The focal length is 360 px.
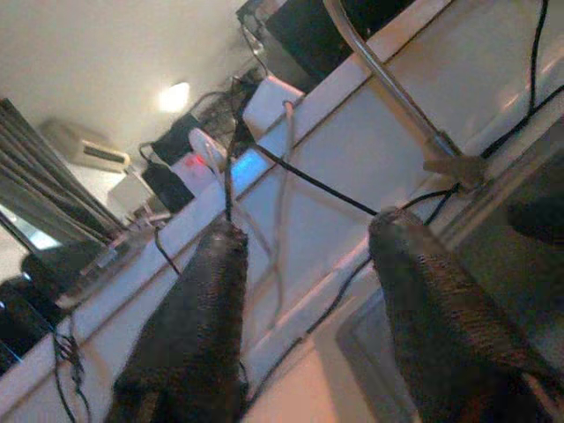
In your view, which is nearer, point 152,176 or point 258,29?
point 152,176

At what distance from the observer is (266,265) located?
1.578 feet

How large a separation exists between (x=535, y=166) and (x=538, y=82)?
0.580 ft

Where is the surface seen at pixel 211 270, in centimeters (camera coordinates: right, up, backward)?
(-1.6, -1.3, -7.7)

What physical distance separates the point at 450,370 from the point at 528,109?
566 millimetres

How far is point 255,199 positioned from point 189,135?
0.124 metres

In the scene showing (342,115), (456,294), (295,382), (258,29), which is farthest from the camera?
(258,29)

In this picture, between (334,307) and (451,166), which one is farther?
(334,307)

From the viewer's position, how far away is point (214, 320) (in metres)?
0.067

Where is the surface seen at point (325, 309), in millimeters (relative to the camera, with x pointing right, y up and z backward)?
(53, -132, -487)

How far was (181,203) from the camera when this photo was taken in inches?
20.51

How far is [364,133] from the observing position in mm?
476

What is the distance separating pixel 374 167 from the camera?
47.9cm

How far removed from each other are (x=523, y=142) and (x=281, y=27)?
0.390 metres

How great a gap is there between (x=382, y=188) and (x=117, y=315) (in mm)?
393

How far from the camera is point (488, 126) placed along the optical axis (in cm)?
50.5

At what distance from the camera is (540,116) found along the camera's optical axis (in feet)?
1.570

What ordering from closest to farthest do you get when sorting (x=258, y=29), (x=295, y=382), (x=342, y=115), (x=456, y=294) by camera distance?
(x=456, y=294) < (x=295, y=382) < (x=342, y=115) < (x=258, y=29)

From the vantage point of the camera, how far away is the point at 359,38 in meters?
0.422

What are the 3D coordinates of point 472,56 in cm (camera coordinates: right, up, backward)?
(26.0, 21.9, -49.3)

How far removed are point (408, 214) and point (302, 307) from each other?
0.417 m

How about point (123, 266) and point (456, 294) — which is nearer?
point (456, 294)

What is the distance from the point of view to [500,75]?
500mm
